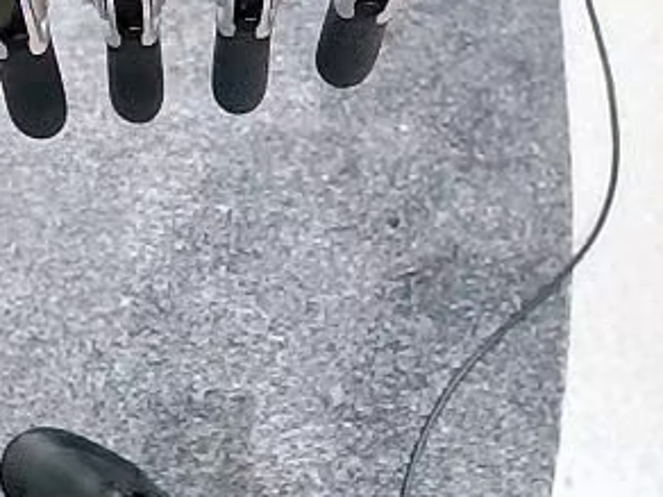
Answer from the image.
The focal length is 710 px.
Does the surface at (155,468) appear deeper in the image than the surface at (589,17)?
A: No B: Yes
A

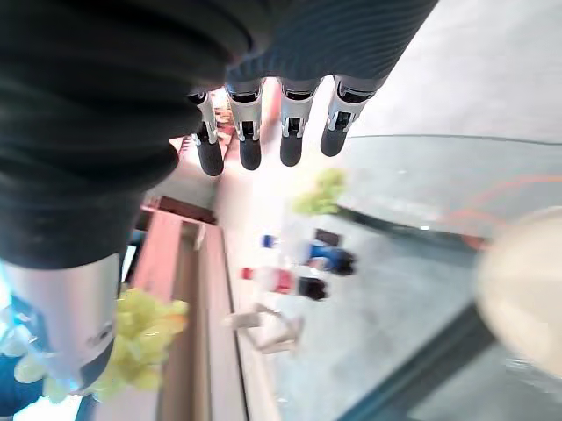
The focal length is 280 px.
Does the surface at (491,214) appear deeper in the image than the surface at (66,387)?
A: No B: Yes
B

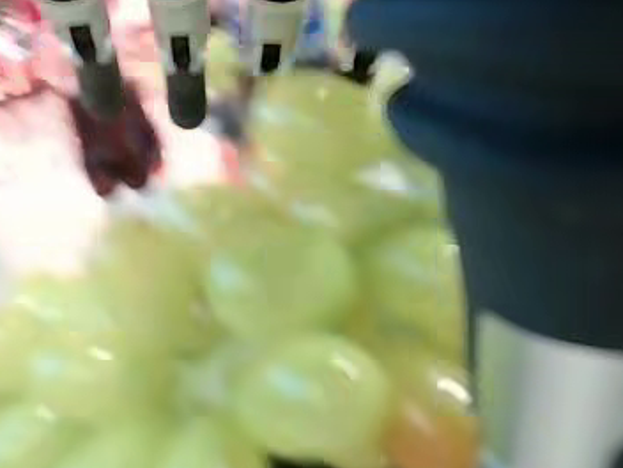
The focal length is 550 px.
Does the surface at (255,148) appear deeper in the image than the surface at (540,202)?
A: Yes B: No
A

